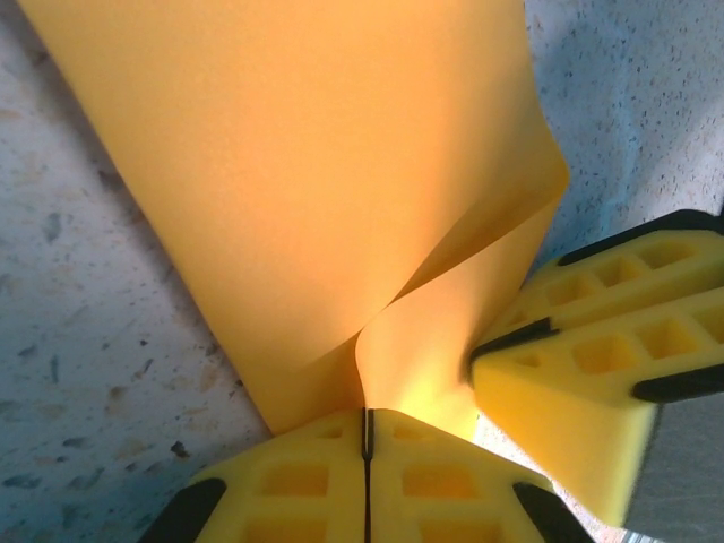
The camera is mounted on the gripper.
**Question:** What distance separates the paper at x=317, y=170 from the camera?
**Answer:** 0.075 m

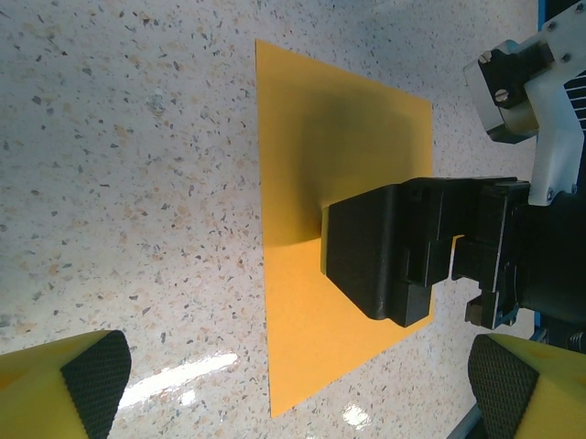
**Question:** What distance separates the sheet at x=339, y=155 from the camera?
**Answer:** 0.224 m

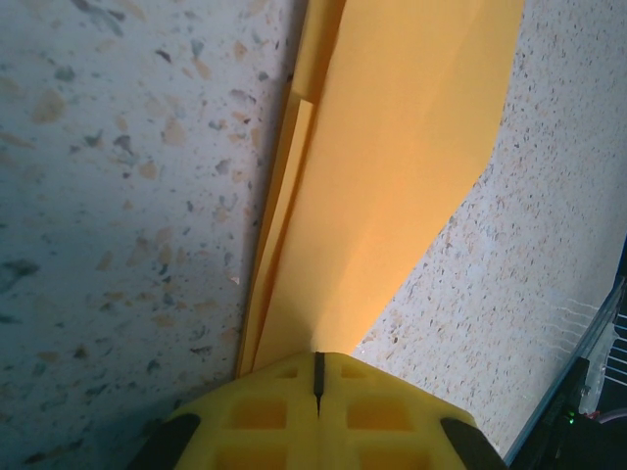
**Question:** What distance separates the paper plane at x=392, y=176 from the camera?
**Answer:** 0.096 m

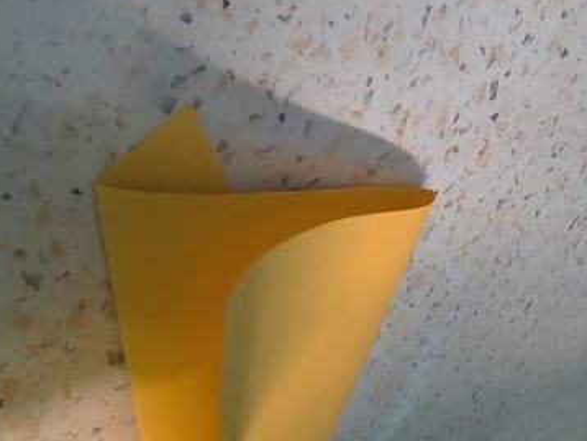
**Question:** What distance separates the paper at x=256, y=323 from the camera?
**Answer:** 0.113 m

